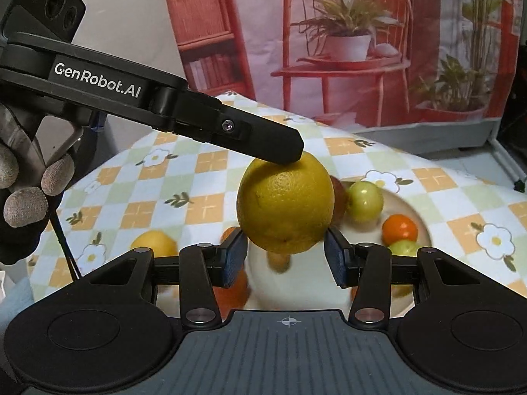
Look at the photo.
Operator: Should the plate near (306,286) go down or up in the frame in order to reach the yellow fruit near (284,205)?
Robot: up
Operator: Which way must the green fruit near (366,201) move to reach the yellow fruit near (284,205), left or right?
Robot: left
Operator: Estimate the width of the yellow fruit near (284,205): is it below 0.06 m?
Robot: yep
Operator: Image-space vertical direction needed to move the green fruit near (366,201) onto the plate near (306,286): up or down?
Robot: down
